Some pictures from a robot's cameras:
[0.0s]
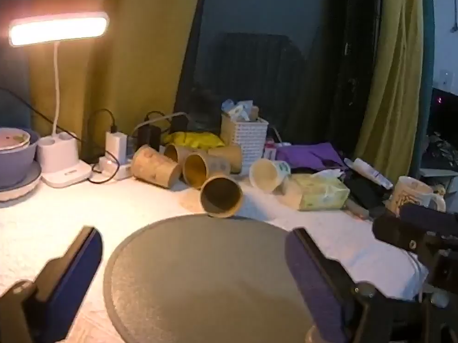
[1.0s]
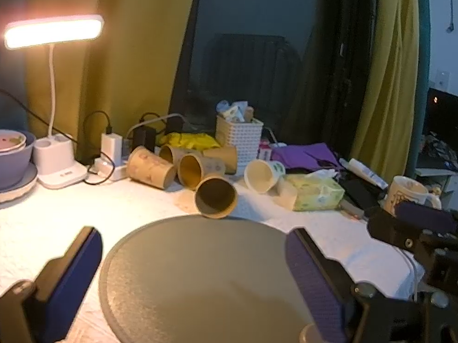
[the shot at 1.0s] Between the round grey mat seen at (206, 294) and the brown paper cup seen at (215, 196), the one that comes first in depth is the round grey mat.
